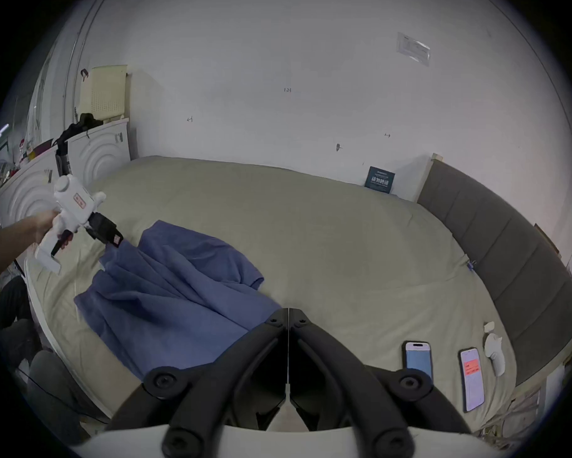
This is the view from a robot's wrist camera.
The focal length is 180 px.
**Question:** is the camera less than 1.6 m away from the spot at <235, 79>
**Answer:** yes

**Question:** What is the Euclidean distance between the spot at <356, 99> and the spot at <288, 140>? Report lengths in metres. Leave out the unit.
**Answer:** 0.461

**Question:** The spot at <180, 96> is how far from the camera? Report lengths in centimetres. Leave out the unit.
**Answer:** 84.6

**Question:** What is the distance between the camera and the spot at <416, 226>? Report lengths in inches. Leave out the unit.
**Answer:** 23.9

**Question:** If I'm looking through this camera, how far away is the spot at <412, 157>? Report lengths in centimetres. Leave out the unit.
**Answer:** 86.2

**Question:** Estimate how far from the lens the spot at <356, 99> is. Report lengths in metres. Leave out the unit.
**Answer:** 0.760

